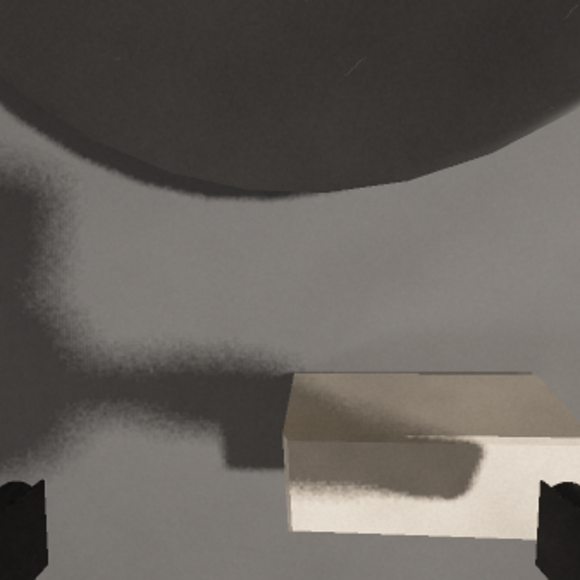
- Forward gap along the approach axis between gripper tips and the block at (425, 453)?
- 0.022 m.
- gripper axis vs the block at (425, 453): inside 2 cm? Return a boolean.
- False
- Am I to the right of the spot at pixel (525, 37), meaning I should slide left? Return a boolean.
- False
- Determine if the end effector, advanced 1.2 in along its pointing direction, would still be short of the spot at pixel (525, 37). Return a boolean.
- False
